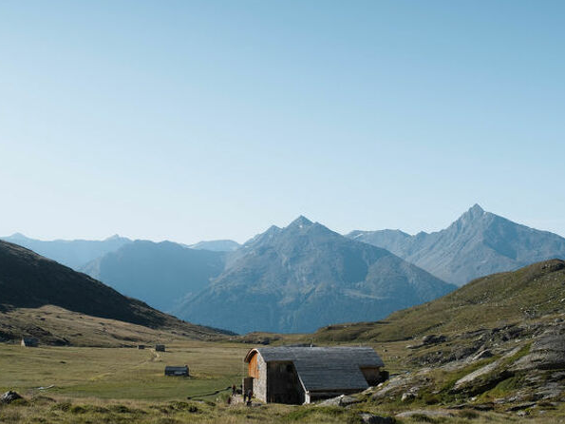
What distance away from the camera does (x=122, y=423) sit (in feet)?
109

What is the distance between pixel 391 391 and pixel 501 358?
1091 centimetres

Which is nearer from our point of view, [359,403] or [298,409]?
[298,409]

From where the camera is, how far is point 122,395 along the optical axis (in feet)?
232

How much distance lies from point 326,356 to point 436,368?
12.4 meters

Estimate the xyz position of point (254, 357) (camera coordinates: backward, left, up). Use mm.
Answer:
(-67308, 3801, -18946)

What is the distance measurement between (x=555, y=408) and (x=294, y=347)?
105ft

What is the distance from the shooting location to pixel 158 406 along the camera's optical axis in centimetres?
4182

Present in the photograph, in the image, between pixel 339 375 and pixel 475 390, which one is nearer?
pixel 475 390

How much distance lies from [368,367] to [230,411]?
89.3 feet

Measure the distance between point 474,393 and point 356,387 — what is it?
15.5 metres

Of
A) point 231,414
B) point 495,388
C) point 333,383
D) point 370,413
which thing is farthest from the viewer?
point 333,383

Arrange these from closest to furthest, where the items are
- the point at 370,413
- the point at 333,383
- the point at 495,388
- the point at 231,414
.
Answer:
1. the point at 370,413
2. the point at 231,414
3. the point at 495,388
4. the point at 333,383

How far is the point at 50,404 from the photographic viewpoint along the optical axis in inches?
1515

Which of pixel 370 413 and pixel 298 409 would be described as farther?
pixel 298 409

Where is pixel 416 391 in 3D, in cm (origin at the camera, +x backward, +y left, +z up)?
(-5242, -1283, -1754)

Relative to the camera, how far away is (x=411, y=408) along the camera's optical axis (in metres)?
46.7

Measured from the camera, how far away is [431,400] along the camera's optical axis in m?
48.3

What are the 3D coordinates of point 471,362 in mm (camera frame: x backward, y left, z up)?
(-58527, -19987, -16279)

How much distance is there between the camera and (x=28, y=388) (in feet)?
239

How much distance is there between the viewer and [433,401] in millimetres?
48180

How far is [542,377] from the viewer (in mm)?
46125

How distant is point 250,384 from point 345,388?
1318 centimetres
